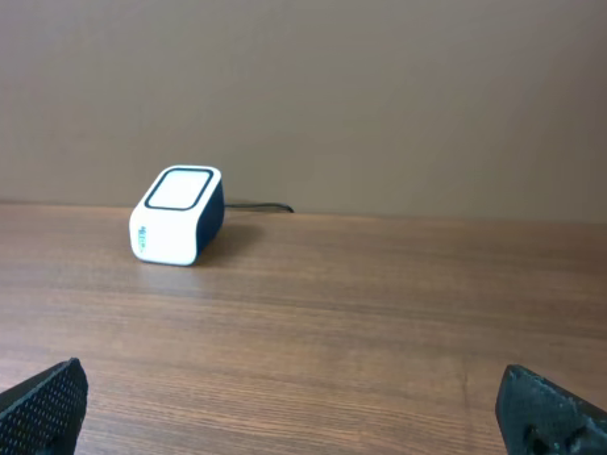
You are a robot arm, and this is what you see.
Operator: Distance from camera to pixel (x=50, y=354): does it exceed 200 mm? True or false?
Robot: True
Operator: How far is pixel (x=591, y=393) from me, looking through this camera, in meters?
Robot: About 0.321 m
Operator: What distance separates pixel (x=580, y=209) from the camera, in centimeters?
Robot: About 57.8 cm
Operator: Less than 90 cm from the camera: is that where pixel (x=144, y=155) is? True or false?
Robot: True
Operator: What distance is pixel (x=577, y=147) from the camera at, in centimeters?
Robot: About 54.3 cm
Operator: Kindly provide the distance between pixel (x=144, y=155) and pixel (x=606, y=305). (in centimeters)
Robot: About 61.0 cm
